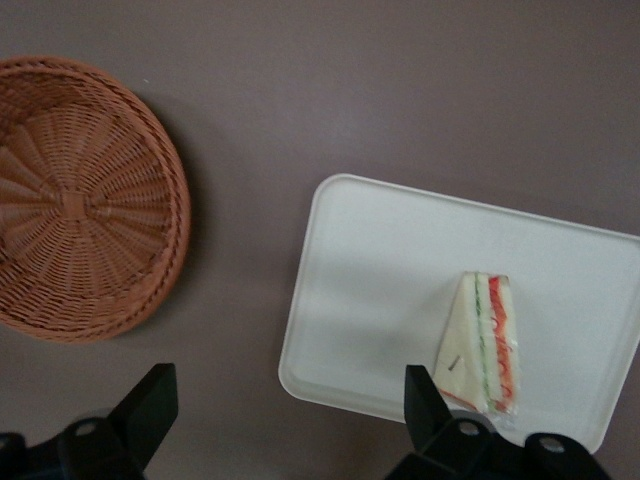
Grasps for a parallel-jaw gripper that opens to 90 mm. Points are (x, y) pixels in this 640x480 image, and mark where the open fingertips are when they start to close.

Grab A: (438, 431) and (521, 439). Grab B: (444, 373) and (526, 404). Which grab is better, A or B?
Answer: B

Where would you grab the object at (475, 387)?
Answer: [[440, 393], [524, 409]]

